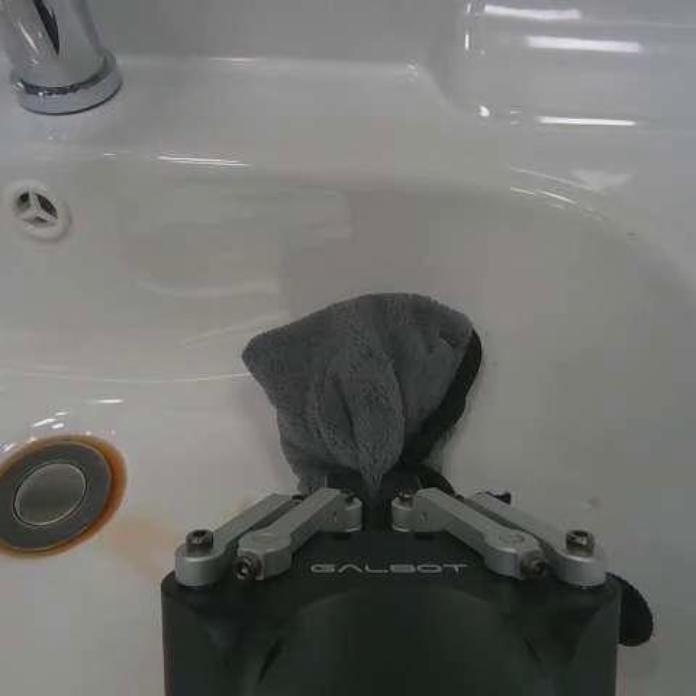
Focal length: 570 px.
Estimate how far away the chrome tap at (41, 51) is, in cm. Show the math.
True span ≈ 3.9 cm
Edges: (12, 62), (96, 33)
Span in the image = √((96 − 12)² + (62 − 33)²) = 89 px
Depth = focal length × true span ÷ span in the image = 570 × 3.9 ÷ 89 = 25.0 cm
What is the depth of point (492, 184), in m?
0.228
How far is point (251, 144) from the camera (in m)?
0.244
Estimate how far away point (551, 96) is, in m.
0.247
